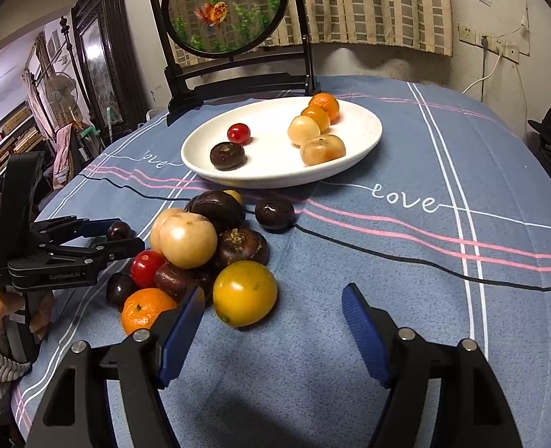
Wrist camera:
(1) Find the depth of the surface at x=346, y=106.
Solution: approx. 0.311 m
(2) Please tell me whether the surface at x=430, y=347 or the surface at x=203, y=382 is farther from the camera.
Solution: the surface at x=203, y=382
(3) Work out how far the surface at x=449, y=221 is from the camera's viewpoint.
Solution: approx. 0.160 m
